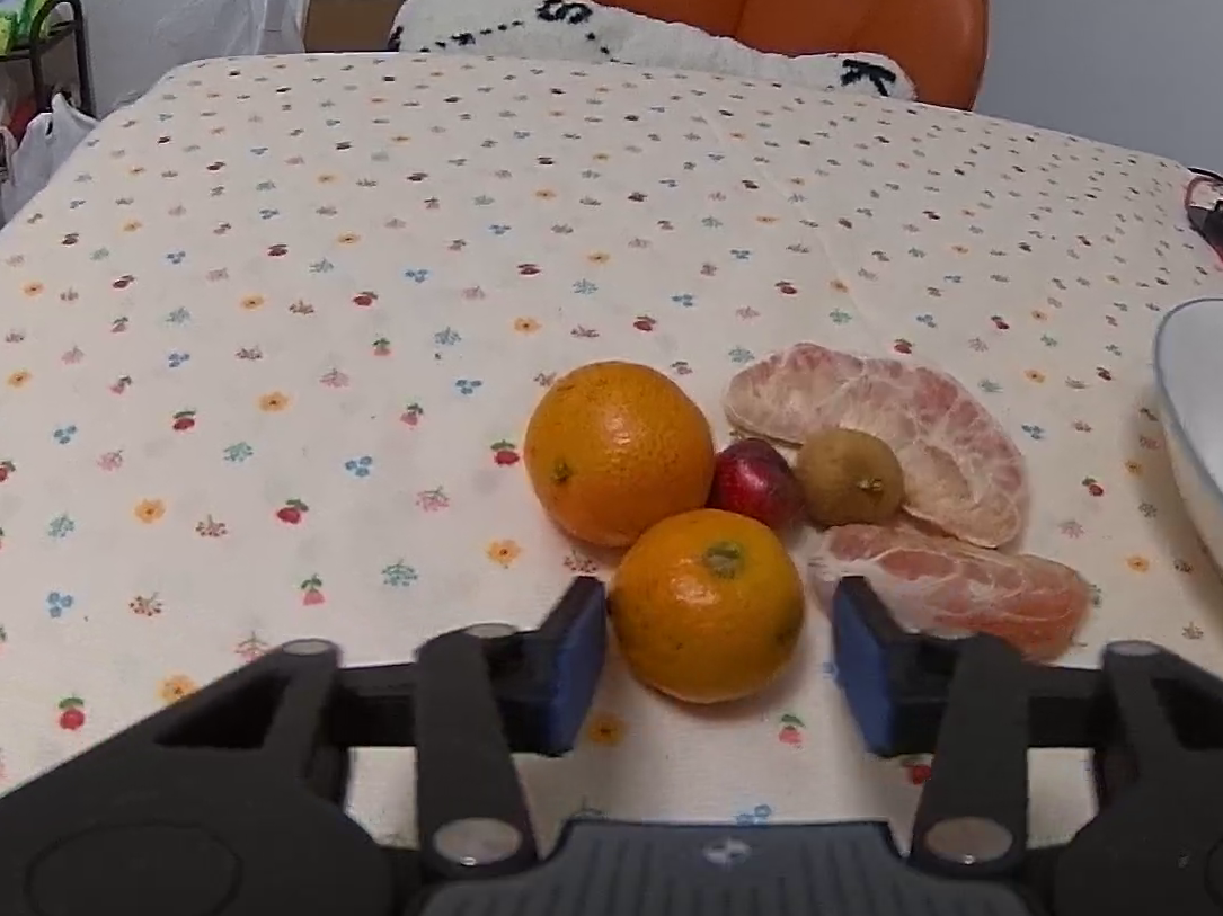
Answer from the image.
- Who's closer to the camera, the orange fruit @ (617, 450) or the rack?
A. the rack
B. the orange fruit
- B.
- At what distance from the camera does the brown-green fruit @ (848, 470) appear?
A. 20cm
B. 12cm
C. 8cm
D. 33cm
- A.
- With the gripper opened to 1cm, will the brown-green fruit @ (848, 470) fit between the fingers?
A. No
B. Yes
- A.
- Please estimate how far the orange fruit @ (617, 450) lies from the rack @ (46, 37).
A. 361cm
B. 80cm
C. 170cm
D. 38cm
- C.
